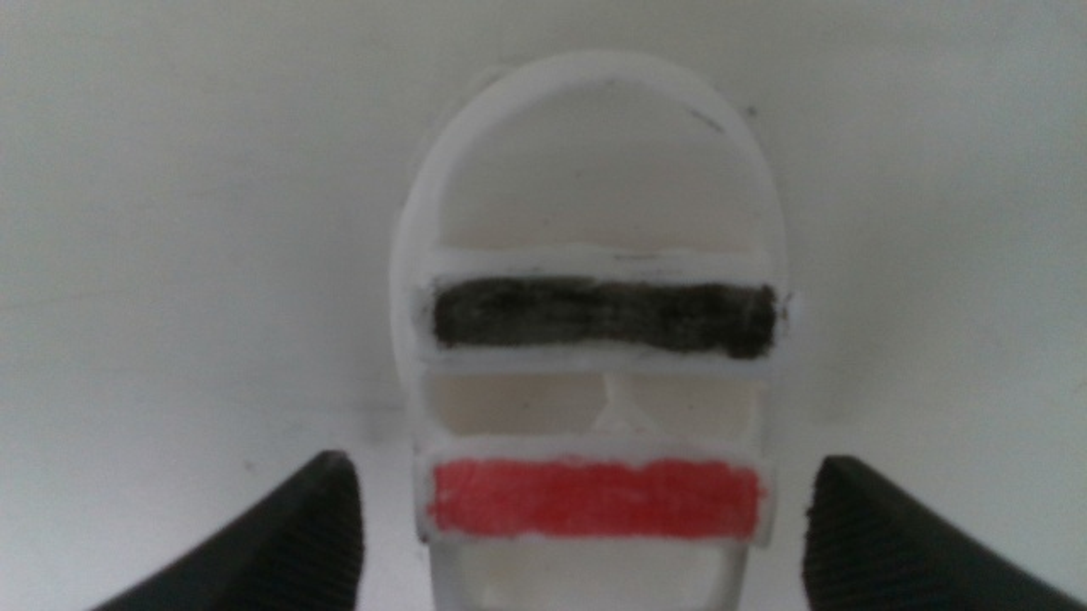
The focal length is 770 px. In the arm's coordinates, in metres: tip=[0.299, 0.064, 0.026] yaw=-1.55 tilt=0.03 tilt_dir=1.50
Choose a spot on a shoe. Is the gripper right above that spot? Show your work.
Shoe: pixel (591, 374)
Going straight down, the gripper lands at: (586, 508)
Error right in the image ≈ -0.001 m
Error up in the image ≈ 0.024 m
Image right, in the arm's axes = (cos(yaw), sin(yaw)) = (cos(-1.55), sin(-1.55)) = (0.021, -1.000)
Image up, in the arm's axes = (-sin(yaw), cos(yaw)) = (1.000, 0.021)
Move = error right × image right + error up × image up = -0.001 × (0.021, -1.000) + 0.024 × (1.000, 0.021) = (0.024, 0.002) m
Target = tip + move = (0.299, 0.064) + (0.024, 0.002) = (0.323, 0.066) m
Length of the move = √(0.024² + 0.002²) = 0.024 m
Lined up (within 0.02 m)? 0.024 ≥ 0.02, so no
